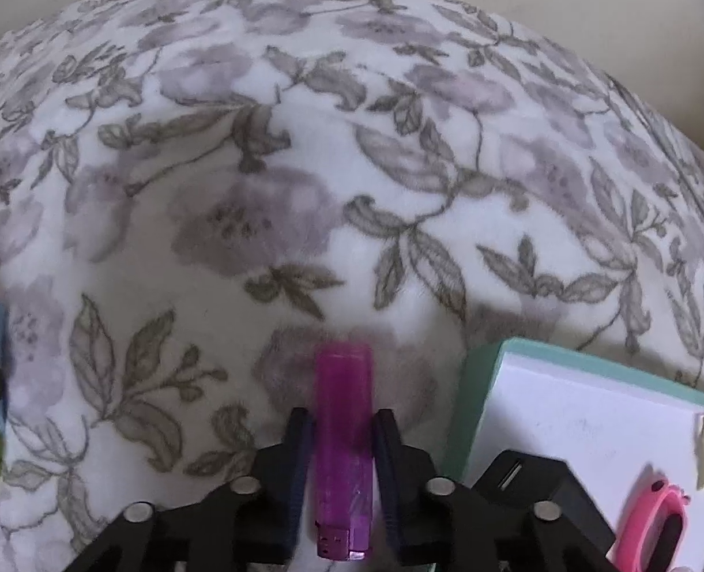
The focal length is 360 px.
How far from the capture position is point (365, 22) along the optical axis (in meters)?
0.206

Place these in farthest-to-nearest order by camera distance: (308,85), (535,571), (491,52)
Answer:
(491,52)
(308,85)
(535,571)

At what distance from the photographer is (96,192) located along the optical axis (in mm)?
144

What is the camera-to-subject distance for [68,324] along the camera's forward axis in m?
0.122

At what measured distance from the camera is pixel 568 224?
15.4 centimetres

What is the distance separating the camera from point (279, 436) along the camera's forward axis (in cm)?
11.8

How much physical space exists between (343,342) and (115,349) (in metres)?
0.095

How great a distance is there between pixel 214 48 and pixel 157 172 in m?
0.111

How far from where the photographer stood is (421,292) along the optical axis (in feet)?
0.463

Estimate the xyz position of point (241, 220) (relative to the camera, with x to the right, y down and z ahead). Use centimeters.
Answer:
(-4.6, -2.9, 14.4)

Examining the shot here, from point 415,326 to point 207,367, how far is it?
82mm

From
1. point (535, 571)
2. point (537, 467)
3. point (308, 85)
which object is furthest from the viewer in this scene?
point (308, 85)

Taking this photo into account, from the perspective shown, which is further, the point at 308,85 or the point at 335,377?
the point at 308,85

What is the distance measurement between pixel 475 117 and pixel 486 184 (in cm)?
5.4

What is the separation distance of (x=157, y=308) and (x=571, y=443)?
0.187 m

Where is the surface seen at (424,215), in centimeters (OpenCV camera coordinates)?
(3.2, -3.1, 15.3)

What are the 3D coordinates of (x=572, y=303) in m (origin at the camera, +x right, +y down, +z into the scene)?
(0.107, 0.005, 0.148)

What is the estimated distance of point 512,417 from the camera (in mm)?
125

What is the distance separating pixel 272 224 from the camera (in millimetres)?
145

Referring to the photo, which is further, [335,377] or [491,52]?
[491,52]

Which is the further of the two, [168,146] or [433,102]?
[433,102]

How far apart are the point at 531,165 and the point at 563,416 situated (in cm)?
13.0

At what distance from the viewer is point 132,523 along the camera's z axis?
0.054m
